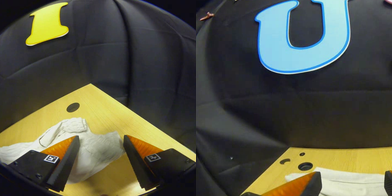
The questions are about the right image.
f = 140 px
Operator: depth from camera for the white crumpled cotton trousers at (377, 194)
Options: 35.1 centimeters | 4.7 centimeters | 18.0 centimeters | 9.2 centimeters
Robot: 18.0 centimeters
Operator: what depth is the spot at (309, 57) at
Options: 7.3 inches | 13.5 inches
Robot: 13.5 inches
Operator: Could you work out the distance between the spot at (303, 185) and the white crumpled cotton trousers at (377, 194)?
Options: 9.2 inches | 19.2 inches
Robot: 9.2 inches
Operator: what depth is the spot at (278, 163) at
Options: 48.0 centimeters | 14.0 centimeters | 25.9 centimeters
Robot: 48.0 centimeters
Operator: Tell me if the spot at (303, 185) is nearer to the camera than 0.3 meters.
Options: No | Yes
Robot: Yes
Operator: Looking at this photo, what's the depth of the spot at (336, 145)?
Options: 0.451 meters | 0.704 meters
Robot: 0.451 meters
